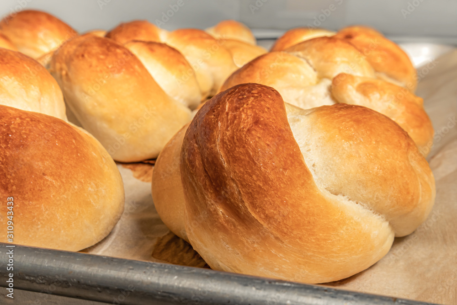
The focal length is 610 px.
* **lens-to-baked bread loaf at (294, 186) distance (centimeters):** 20.7
